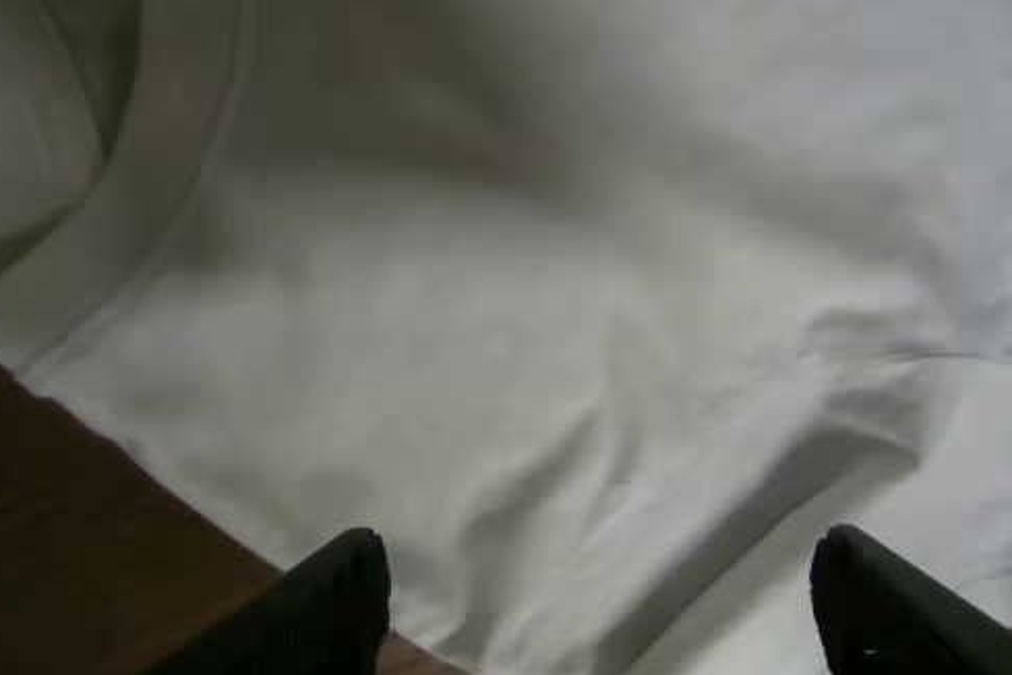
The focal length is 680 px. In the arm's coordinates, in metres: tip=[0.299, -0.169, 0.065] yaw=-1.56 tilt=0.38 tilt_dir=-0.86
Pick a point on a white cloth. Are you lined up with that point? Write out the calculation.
White cloth: at (659, 261)
Going straight down, the gripper lands at: (509, 398)
Offset right in the image ~ 0.037 m
Offset up in the image ~ 0.033 m
Image right, in the arm's axes = (cos(yaw), sin(yaw)) = (cos(-1.56), sin(-1.56)) = (0.011, -1.000)
Image up, in the arm's axes = (-sin(yaw), cos(yaw)) = (1.000, 0.011)
Move = offset right * image right + offset up * image up = 0.037 * (0.011, -1.000) + 0.033 * (1.000, 0.011) = (0.033, -0.037) m
New position = tip + move = (0.299, -0.169) + (0.033, -0.037) = (0.332, -0.206) m
Length of the move = sqrt(0.033**2 + (-0.037)**2) = 0.050 m
Lined up (within 0.02 m)? 0.050 >= 0.02, so no
